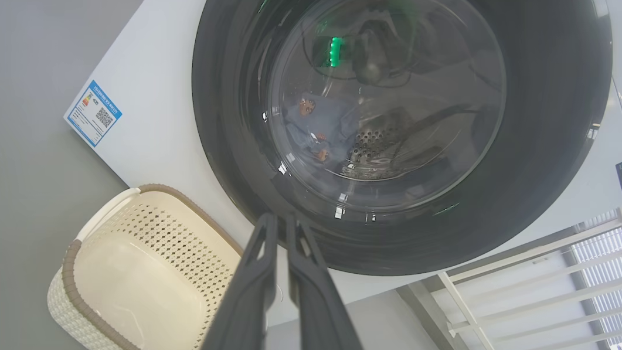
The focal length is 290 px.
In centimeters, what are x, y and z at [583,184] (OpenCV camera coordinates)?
(36.3, 1.3, 38.9)

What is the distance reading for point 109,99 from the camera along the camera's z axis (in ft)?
1.49

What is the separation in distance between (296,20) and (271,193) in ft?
0.78

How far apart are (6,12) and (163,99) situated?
43.4 cm

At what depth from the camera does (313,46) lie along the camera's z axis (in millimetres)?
389

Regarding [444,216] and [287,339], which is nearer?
[444,216]

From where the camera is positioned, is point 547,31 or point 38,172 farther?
point 38,172

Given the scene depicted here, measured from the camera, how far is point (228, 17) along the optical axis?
13.79 inches

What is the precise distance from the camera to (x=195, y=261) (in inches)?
20.54

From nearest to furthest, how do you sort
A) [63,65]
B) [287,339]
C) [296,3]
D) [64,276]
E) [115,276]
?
[64,276]
[296,3]
[115,276]
[63,65]
[287,339]

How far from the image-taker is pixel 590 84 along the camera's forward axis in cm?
30.6

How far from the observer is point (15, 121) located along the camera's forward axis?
431mm

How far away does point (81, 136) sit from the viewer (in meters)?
0.50

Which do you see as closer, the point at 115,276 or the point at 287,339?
the point at 115,276

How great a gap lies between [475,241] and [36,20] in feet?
3.03

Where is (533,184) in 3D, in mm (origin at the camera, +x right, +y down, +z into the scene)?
(272, 12, 360)

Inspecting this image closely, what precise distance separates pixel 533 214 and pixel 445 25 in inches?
10.27

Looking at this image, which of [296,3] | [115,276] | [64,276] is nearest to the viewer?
[64,276]

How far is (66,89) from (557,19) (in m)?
0.78

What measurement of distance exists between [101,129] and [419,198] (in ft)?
1.79

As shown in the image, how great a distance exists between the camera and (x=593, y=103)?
312 millimetres

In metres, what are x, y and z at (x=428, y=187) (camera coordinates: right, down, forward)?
(0.168, 0.019, 0.418)

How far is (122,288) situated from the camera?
1.463 ft
